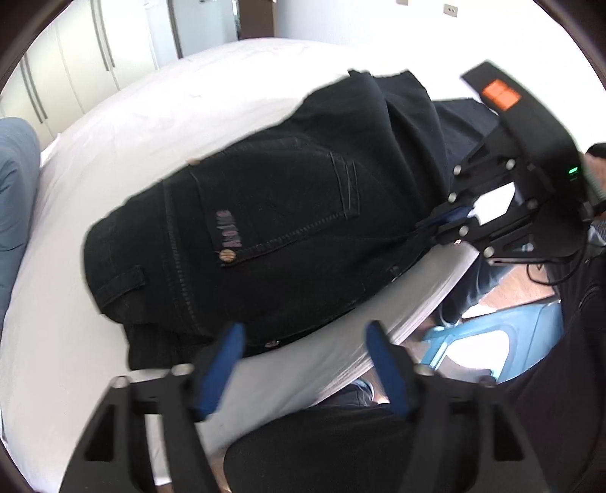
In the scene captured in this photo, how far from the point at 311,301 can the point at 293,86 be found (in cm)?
47.4

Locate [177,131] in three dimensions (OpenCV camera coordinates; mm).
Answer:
(-227, -235, 335)

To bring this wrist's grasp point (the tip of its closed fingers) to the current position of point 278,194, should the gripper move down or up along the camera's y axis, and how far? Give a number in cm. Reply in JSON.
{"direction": "up", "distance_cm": 8.4}

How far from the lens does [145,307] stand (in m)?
0.129

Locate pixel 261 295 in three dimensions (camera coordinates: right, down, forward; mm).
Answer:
(-27, 22, 152)

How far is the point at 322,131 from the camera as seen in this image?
0.727ft

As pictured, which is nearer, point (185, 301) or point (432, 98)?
point (185, 301)

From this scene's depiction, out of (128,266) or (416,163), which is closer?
(128,266)

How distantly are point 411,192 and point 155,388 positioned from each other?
23.9 cm

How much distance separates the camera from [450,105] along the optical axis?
334 millimetres

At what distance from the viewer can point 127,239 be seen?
0.133 meters

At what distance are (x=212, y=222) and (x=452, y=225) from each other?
0.581ft

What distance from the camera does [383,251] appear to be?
17.8cm

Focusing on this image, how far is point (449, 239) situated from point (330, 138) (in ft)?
0.495

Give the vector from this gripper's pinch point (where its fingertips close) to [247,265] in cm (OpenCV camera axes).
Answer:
(-3.5, -3.2, 2.0)

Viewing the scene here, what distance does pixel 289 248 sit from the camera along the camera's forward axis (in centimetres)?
15.9

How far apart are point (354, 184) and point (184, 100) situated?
514 millimetres

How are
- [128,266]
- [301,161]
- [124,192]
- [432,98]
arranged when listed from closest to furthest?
[128,266] → [301,161] → [124,192] → [432,98]

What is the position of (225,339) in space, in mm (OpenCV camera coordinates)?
(-35, 35, 98)

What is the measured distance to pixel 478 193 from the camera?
13.6cm

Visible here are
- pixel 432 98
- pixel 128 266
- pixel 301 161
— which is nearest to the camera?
pixel 128 266

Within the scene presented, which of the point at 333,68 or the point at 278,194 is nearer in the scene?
the point at 278,194

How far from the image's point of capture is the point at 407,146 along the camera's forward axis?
0.230m

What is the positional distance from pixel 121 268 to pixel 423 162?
11.84 inches

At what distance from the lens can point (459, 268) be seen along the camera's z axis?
19.9 centimetres

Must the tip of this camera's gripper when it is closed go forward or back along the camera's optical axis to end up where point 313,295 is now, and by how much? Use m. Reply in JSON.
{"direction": "forward", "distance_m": 0.030}

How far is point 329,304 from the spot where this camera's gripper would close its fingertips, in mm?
37
